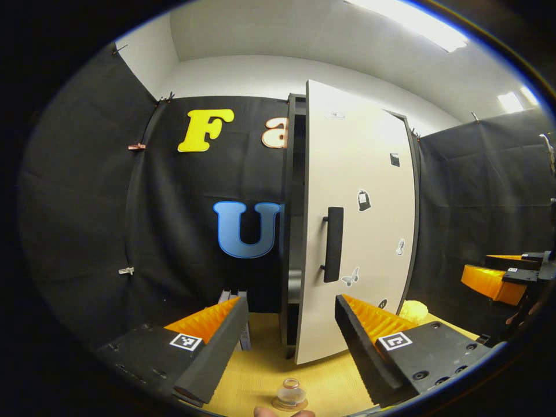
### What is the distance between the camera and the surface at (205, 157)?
844 millimetres

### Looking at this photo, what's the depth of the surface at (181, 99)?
832 millimetres

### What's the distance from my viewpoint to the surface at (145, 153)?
752 millimetres

